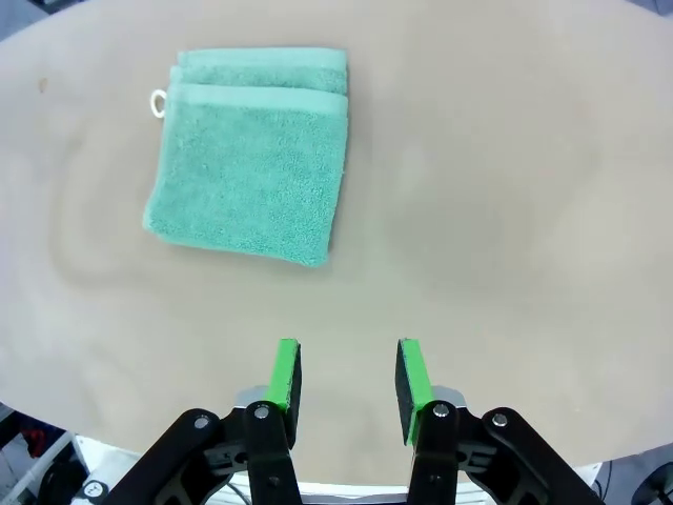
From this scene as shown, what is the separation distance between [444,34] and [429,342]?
300mm

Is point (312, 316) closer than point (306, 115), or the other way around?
point (306, 115)

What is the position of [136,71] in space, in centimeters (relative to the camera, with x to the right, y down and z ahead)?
(-21.3, -20.0, 32.8)

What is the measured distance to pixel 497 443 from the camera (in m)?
0.09

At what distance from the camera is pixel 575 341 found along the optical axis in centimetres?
35.7

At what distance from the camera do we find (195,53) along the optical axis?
32.1 centimetres

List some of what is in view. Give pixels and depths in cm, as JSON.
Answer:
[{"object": "towel", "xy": [253, 158], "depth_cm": 33.7}]

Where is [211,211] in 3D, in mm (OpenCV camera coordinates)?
(-121, -47, 350)

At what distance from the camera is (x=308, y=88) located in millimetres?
320

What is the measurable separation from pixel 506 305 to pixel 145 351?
39.9cm

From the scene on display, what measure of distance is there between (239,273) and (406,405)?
0.28 meters

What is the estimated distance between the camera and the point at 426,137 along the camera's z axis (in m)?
0.33

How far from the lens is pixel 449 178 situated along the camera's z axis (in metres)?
0.33

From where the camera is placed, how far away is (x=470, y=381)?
1.231 ft

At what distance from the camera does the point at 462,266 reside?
35.0 centimetres

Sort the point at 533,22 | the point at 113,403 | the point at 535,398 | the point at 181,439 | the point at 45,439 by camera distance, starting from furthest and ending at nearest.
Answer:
the point at 45,439
the point at 113,403
the point at 535,398
the point at 533,22
the point at 181,439

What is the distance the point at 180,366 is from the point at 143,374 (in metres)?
0.06

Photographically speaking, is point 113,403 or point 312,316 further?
point 113,403
